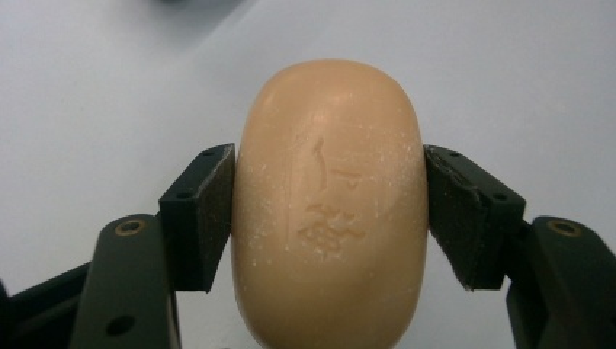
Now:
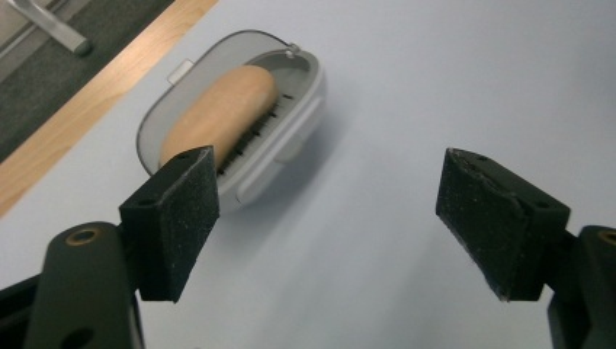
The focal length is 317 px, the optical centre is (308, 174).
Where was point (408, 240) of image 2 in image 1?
[324, 31]
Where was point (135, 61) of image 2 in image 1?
out of view
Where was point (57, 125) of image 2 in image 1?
out of view
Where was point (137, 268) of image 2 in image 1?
on the gripper
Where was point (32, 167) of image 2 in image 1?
out of view
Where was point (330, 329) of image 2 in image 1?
[242, 97]
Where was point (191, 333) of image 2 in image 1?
[116, 98]
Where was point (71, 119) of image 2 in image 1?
out of view
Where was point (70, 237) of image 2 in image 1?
on the gripper
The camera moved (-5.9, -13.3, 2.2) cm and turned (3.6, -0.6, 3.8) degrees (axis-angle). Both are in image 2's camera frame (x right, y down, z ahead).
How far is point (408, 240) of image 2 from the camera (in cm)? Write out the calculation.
Match in image 1: (324, 31)
Lens distortion: small
Corrected for the turn = (324, 31) rotated by (-3.6, 0.6, -3.8) degrees = (318, 53)
Shift in y = 53 − 240 = -187 px
Pixels from centre = 53 − 174 = -121 px
Depth = (focal length × move down − pixels from centre × move ahead) / shift = (317 × (-13.3) − (-121) × 2.2) / (-187) = (-4216.1 − (-266.2)) / (-187) = -3949.9 / (-187) = 21.1 cm
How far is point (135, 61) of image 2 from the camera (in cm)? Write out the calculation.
Match in image 1: out of view, so can't triangulate
Depth by eye ≈ 29.7 cm
